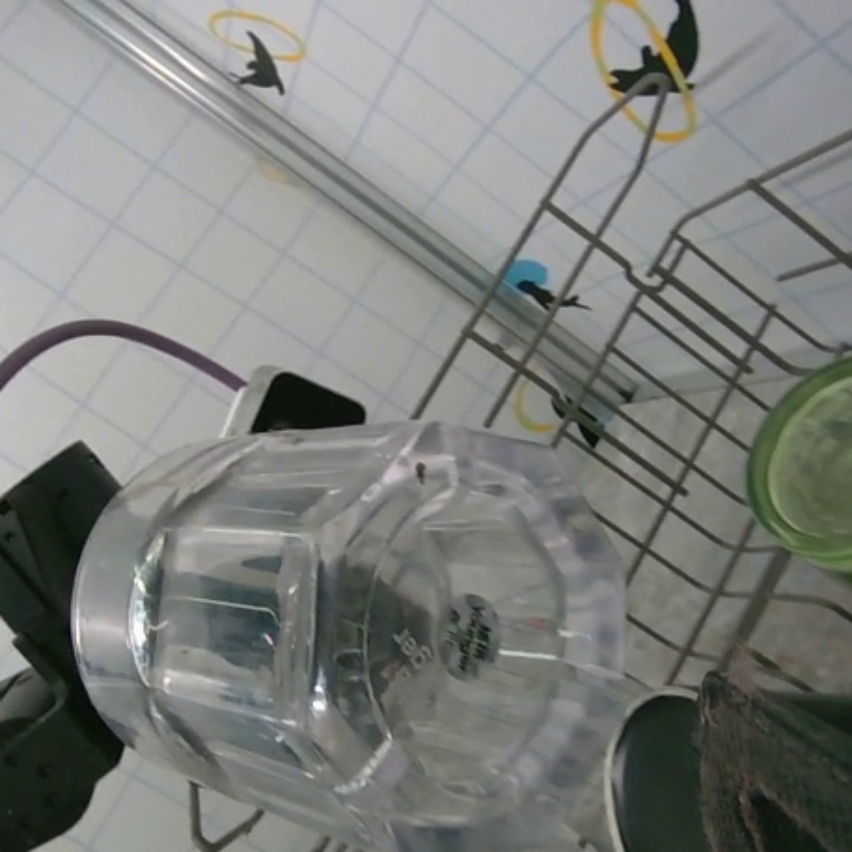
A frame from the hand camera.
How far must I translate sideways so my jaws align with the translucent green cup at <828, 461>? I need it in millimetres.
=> 137 millimetres to the right
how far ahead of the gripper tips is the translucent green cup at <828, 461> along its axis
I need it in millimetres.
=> about 109 millimetres
